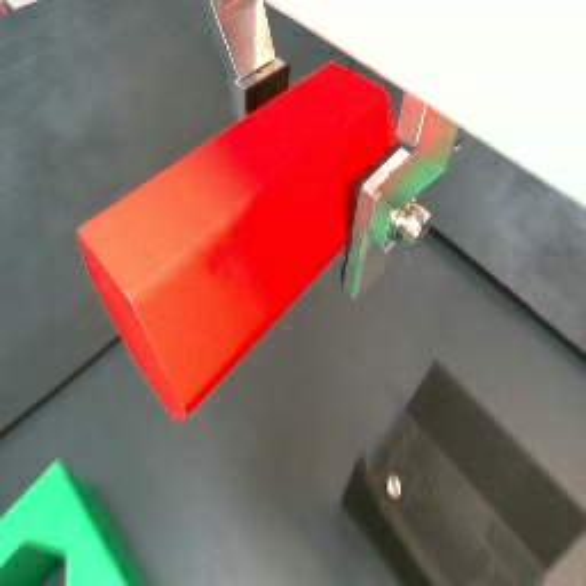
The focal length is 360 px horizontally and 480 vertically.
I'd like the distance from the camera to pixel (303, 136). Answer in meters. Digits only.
0.117
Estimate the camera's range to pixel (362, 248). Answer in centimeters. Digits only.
12.4
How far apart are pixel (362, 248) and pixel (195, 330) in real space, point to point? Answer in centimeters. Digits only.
6.1
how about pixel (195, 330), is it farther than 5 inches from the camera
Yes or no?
No
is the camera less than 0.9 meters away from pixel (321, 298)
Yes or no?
Yes
